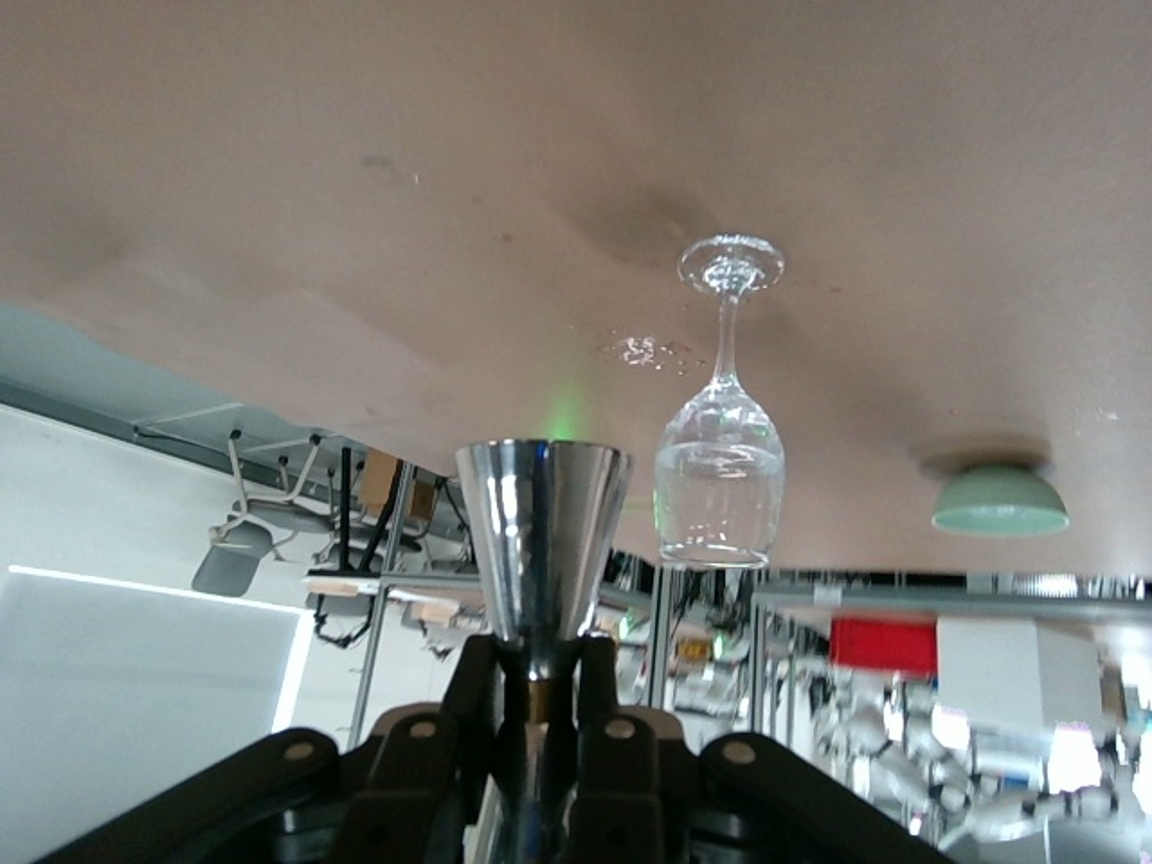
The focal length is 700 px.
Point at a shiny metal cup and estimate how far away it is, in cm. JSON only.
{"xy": [546, 499], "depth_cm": 13.9}
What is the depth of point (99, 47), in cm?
34.7
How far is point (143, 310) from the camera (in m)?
0.631
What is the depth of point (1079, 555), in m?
1.136
